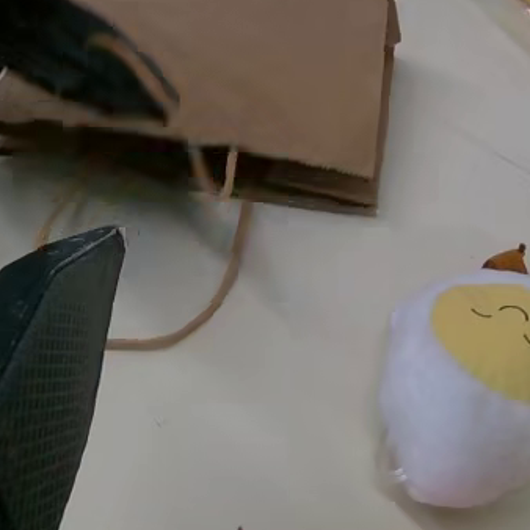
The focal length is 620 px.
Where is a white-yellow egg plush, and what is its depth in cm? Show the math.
Pixel: (474, 395)
Edges: (473, 506), (477, 274)
Size in pixels = sqrt((477 - 473)^2 + (506 - 274)^2) = 232 px
Real size: about 7.5 cm
Distance = focal length * real size / size in pixels = 620 * 7.5 / 232 = 20.0 cm
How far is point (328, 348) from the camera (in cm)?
24.7
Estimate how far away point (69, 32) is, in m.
0.223
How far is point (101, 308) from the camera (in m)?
0.090
